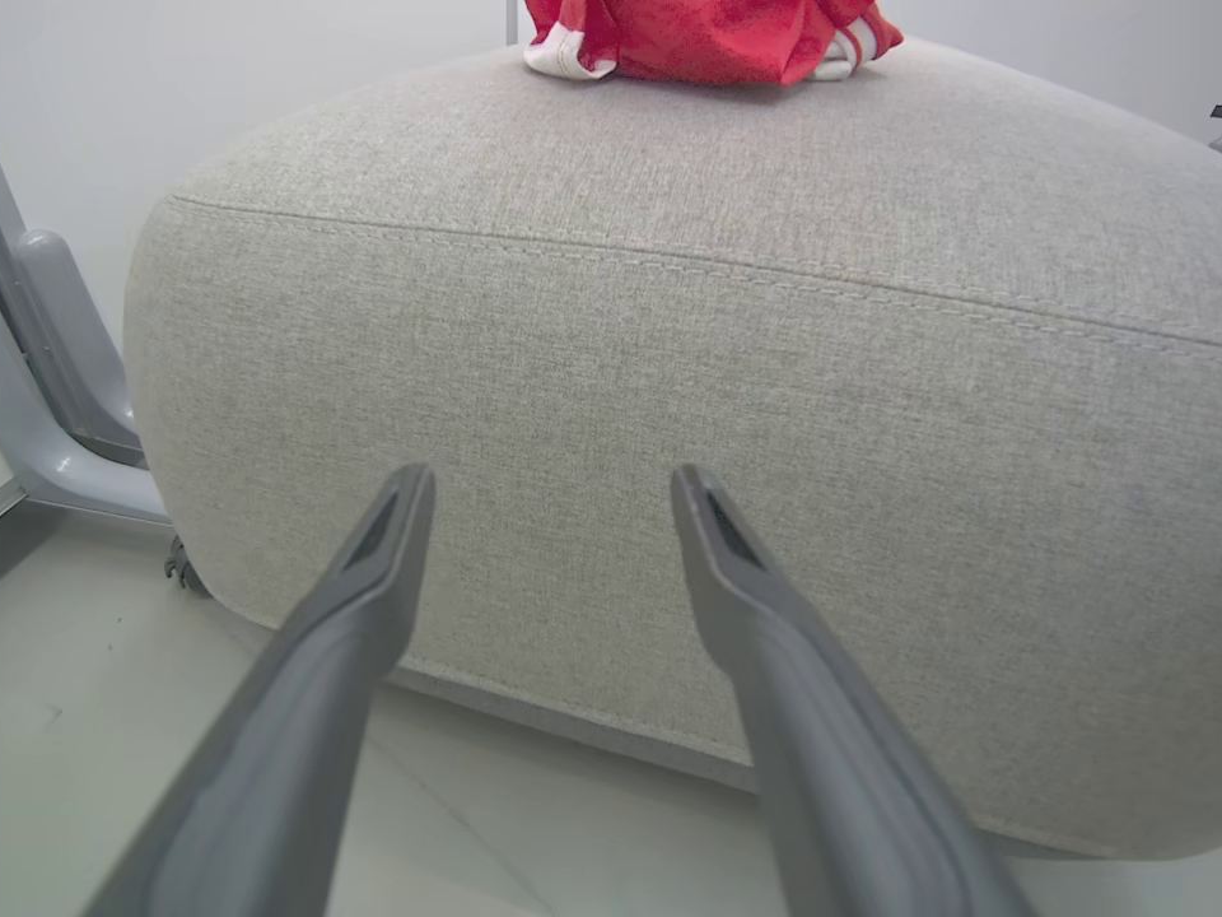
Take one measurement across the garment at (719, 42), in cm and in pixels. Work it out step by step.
Physical span ≈ 17.6 cm
Edge pixels: (533, 42), (900, 42)
Span in pixels = 900 - 533 = 367 px
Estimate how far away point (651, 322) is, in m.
0.198
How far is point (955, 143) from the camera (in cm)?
22.9
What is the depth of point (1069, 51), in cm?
101.5
